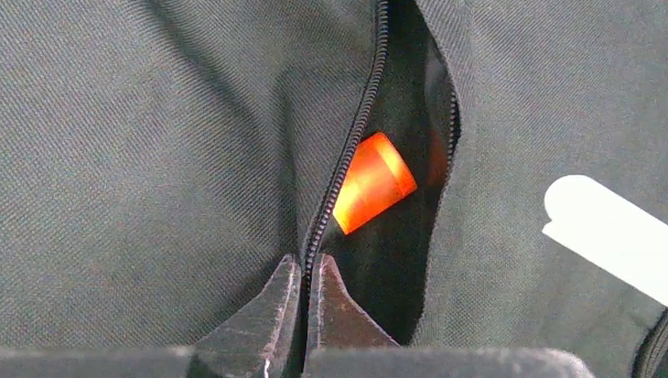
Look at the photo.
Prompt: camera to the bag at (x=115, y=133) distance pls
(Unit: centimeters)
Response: 14.6

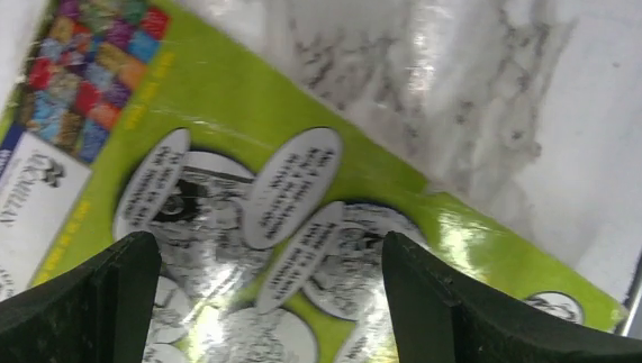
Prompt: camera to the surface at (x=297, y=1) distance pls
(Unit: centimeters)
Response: 16.1

